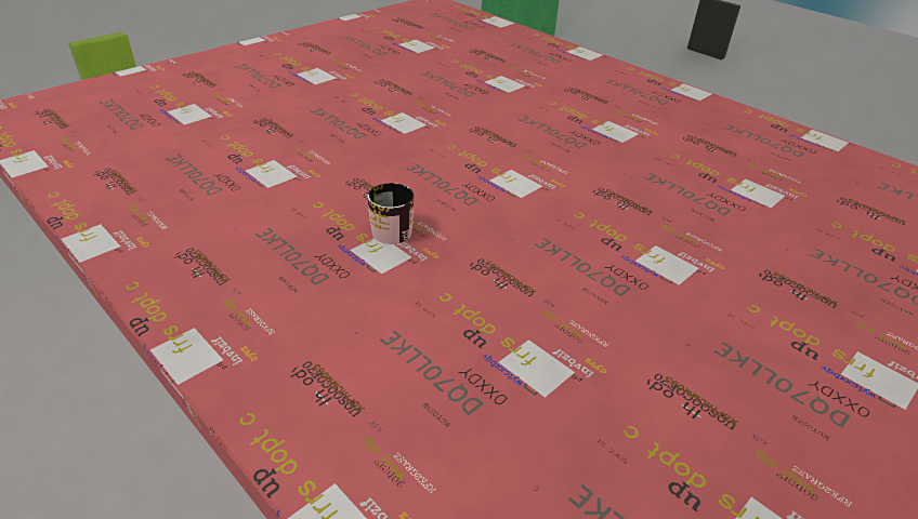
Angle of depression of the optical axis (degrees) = 39
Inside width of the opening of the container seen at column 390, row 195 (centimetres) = 3.4
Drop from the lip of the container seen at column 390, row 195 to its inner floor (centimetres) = 3.2
